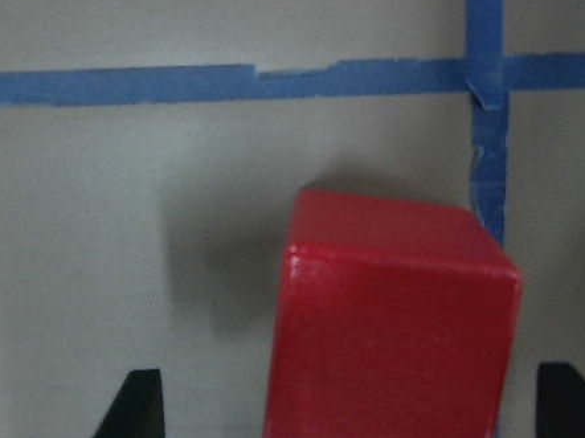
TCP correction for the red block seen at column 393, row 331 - Right: 0.01 meters, up: 0.03 meters
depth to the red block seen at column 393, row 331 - 0.12 meters
